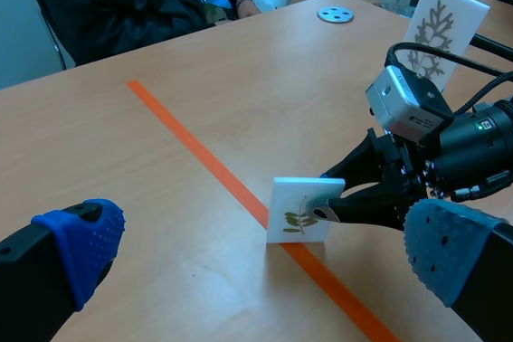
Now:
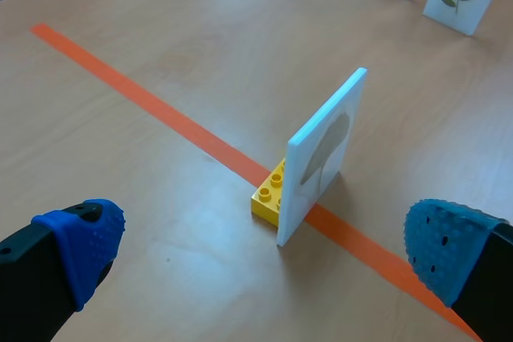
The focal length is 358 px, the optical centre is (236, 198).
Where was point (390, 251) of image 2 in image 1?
[363, 304]
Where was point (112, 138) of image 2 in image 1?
[171, 177]
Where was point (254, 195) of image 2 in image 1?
[266, 238]
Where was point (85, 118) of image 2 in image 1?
[154, 158]
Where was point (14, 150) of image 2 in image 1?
[98, 172]
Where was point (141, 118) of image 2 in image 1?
[195, 166]
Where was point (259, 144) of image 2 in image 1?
hidden
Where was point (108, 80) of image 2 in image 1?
[176, 133]
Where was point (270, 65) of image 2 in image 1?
[302, 143]
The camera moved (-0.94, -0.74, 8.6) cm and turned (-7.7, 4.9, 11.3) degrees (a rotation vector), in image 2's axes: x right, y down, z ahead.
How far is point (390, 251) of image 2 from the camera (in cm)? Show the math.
Same point in image 1: (363, 304)
Lens distortion: small
Without the rotation = (363, 304) rotated by (7.7, -4.9, -11.3) degrees = (340, 229)
Parallax in x = 340 - 390 = -50 px
Pixels from centre = 340 - 236 = 104 px
Depth = (focal length × move right - pixels from centre × move ahead) / parallax = (358 × (-0.94) - 104 × 8.6) / (-50) = (-336.52 - 894.4) / (-50) = -1230.92 / (-50) = 24.6 cm
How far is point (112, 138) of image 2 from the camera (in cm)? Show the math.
Same point in image 1: (171, 177)
Lens distortion: small
Without the rotation = (171, 177) rotated by (7.7, -4.9, -11.3) degrees = (130, 144)
Parallax in x = 130 - 112 = 18 px
Pixels from centre = 130 - 236 = -106 px
Depth = (focal length × move right - pixels from centre × move ahead) / parallax = (358 × (-0.94) - (-106) × 8.6) / 18 = (-336.52 - (-911.6)) / 18 = 575.08 / 18 = 31.9 cm
